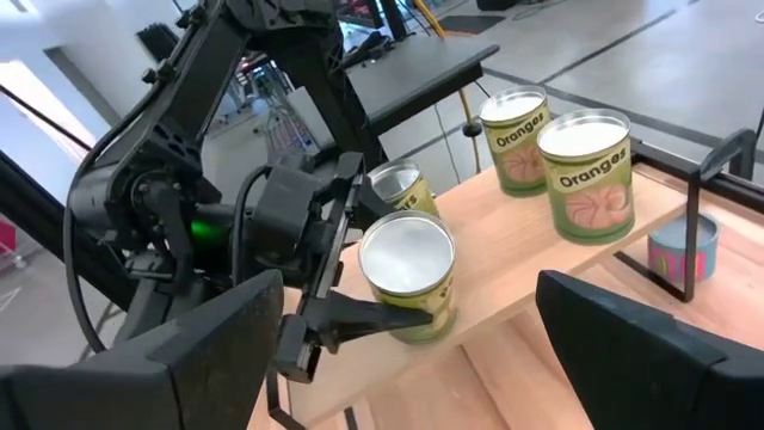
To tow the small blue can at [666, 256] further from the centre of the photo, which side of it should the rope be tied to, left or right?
right
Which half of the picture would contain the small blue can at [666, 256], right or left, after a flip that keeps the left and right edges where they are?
right
